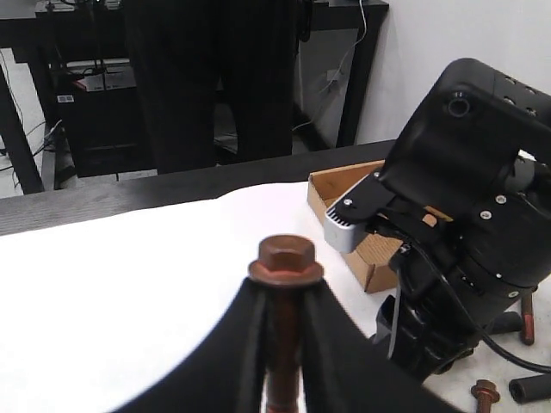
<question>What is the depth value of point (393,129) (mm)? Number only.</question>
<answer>1437</answer>
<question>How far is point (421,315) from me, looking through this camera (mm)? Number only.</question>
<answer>261</answer>
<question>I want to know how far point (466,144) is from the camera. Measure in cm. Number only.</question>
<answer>22.5</answer>
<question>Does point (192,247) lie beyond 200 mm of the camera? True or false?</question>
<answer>true</answer>
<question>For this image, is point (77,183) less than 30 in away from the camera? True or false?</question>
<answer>false</answer>
